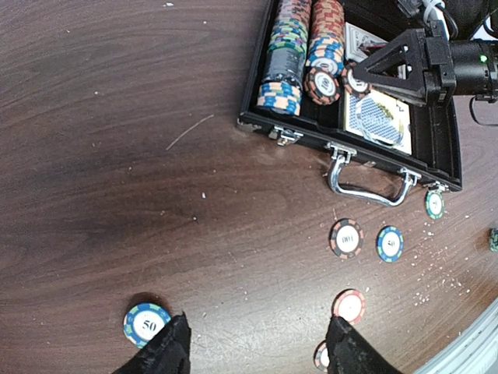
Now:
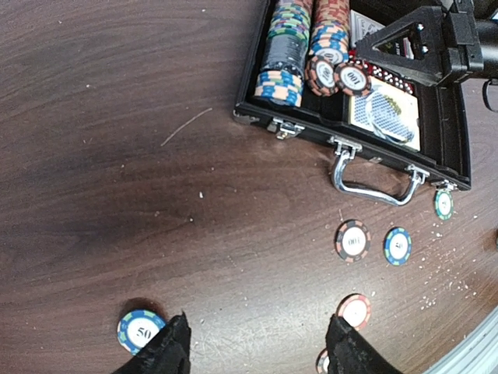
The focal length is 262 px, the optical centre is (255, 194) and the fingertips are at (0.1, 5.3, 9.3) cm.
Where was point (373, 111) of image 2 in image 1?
[366, 118]
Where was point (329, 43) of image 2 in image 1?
[324, 53]
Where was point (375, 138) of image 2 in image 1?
[368, 143]
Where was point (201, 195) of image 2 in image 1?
[204, 196]
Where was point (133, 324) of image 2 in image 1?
[139, 317]
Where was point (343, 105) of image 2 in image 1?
[338, 113]
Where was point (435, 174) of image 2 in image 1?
[426, 176]
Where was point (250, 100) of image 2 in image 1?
[253, 109]
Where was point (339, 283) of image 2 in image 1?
[334, 278]
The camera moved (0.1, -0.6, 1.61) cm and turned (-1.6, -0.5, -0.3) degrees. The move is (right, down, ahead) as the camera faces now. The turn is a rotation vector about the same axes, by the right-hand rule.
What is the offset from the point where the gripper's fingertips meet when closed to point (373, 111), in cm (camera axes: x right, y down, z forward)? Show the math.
Same point in image 1: (366, 118)
Lens distortion: too large to triangulate
Depth by eye: about 22.5 cm
Right of the camera: about 11.2 cm
Down from the camera: about -8.0 cm
Offset = (right, down, depth) - fingertips = (11.2, -8.0, 22.5) - (0.1, 5.3, 9.3) = (11.1, -13.3, 13.2) cm
Between the fingers? no
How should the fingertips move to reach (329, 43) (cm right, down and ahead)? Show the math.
Same point in image 1: (324, 53)
Lens distortion: too large to triangulate
Depth by eye: about 21.2 cm
Right of the camera: about 6.9 cm
Down from the camera: about -14.2 cm
Offset = (right, down, depth) - fingertips = (6.9, -14.2, 21.2) - (0.1, 5.3, 9.3) = (6.8, -19.5, 11.9) cm
Between the fingers? no
